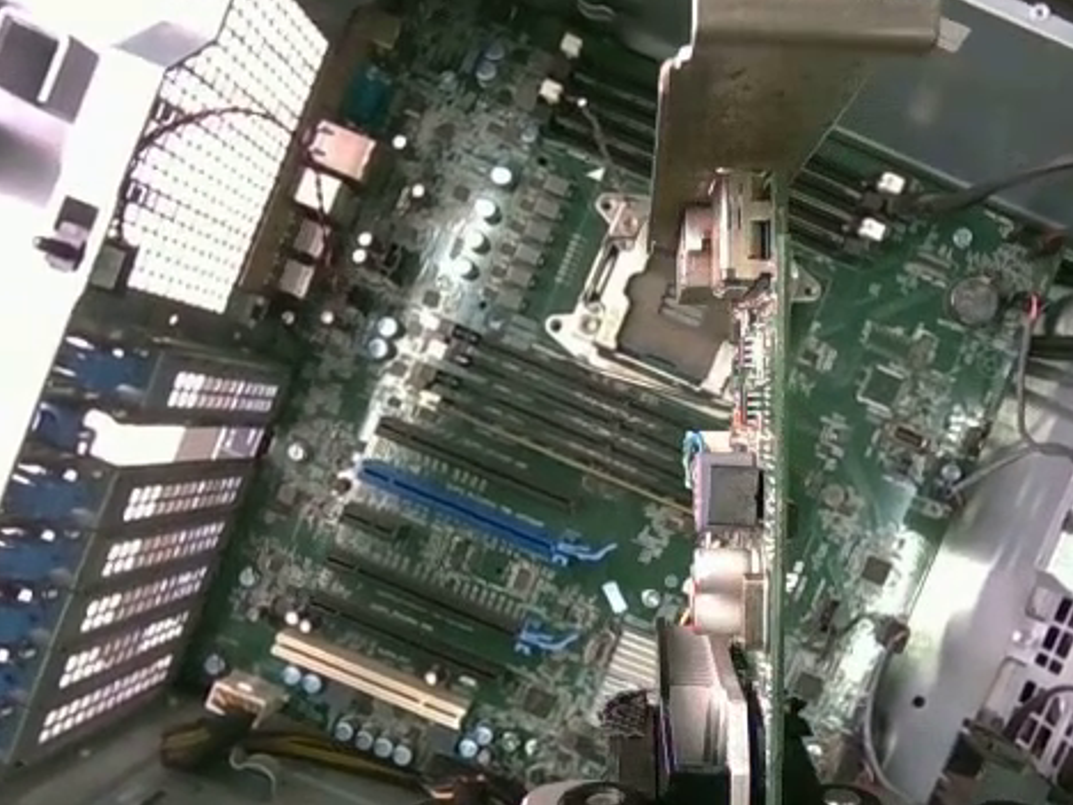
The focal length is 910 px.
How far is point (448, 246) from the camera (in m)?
0.38
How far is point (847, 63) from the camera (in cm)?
9.1
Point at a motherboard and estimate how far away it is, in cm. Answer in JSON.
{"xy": [459, 563], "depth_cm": 39.1}
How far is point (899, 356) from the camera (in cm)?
39.0
